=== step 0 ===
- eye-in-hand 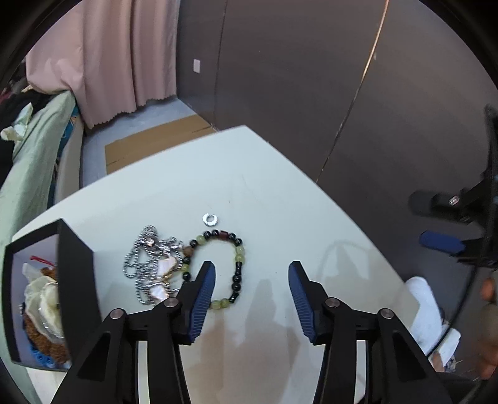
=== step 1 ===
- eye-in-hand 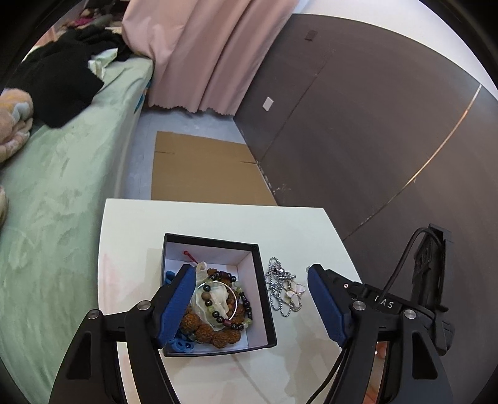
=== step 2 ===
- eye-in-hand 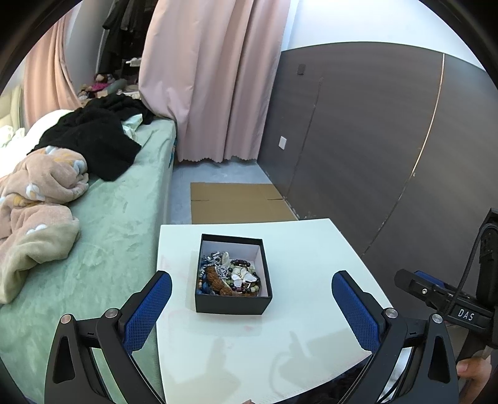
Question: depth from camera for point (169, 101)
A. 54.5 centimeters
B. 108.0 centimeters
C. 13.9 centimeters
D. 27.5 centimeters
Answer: B

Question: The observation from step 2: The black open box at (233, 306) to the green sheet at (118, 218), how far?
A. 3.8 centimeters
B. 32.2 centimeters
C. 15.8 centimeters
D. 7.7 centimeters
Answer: B

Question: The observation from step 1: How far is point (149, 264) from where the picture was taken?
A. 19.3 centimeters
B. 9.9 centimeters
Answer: A

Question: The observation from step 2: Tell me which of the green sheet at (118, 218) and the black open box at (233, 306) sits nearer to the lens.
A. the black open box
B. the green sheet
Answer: A

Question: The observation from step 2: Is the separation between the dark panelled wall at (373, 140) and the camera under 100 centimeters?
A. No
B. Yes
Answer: B

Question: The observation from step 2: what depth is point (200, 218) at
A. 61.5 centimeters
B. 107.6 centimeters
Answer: B

